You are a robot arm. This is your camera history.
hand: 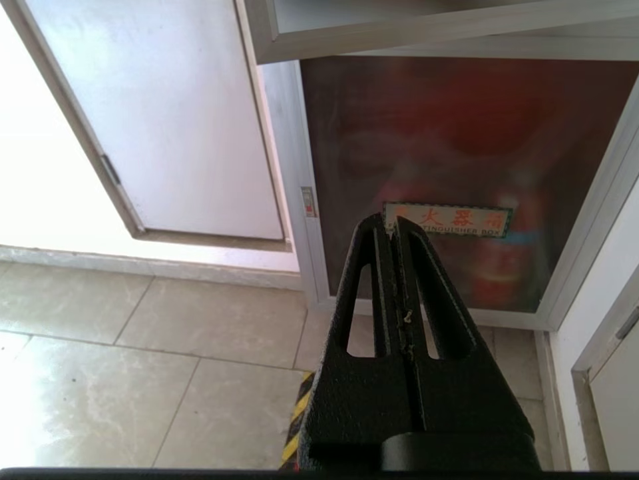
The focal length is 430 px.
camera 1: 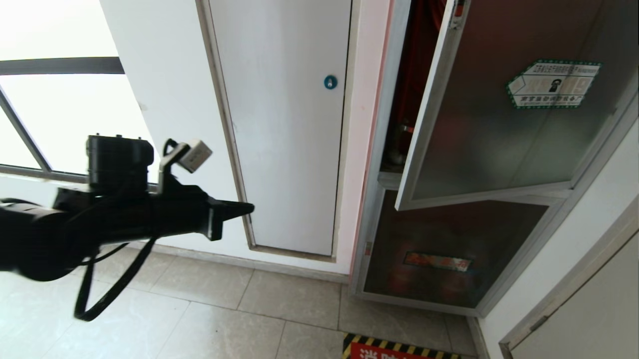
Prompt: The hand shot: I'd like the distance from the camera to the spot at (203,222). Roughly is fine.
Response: 1428 mm

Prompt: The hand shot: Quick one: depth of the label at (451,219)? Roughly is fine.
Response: 918 mm

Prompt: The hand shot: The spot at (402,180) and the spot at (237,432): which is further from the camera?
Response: The spot at (237,432)

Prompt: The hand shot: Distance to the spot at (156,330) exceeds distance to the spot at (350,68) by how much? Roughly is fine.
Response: 705 mm

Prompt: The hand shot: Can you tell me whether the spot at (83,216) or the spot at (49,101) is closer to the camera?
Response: The spot at (49,101)

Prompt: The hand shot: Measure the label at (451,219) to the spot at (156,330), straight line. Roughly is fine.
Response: 1032 mm

